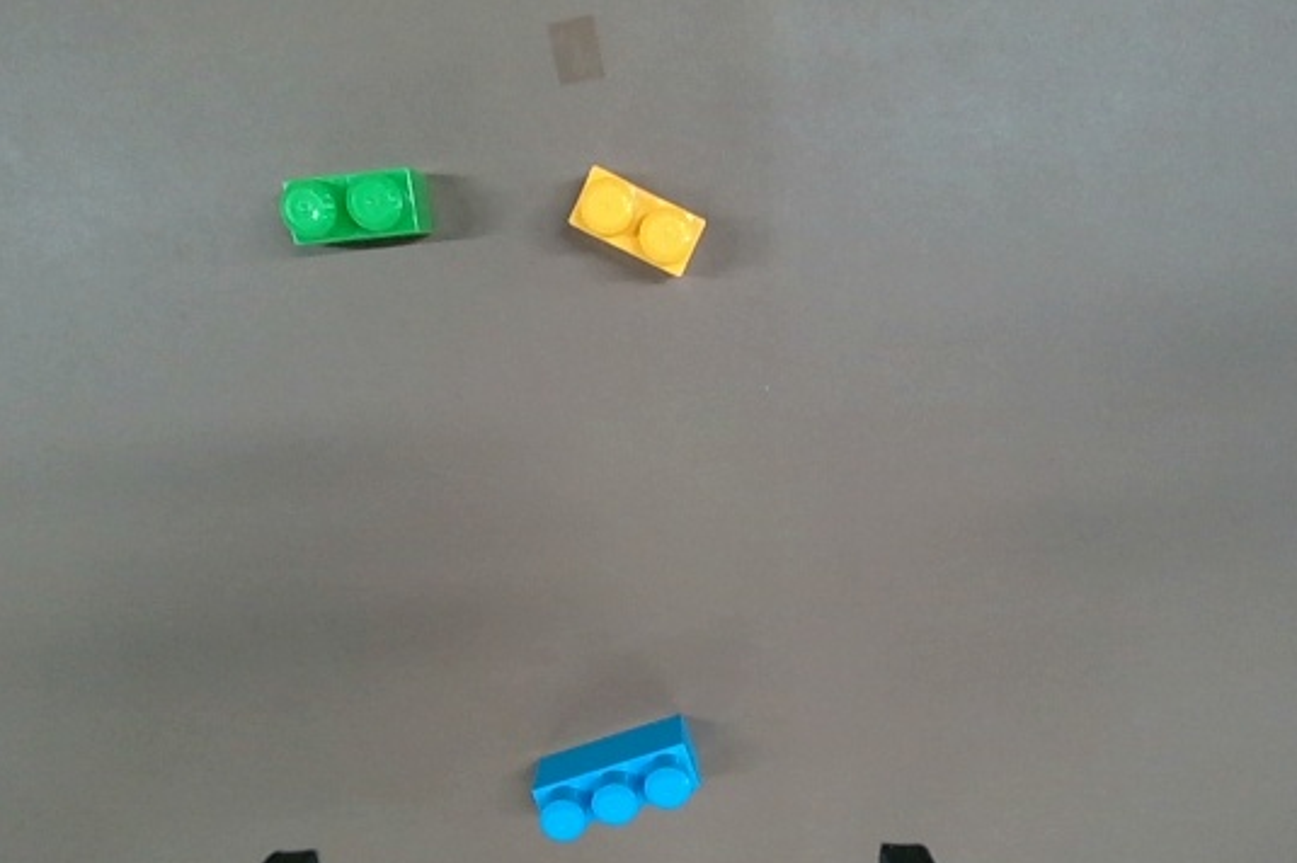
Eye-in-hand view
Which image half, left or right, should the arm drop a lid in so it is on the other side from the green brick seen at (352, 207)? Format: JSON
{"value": "right"}
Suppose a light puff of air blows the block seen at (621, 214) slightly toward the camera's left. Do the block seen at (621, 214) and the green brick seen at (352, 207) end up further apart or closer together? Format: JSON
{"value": "closer together"}
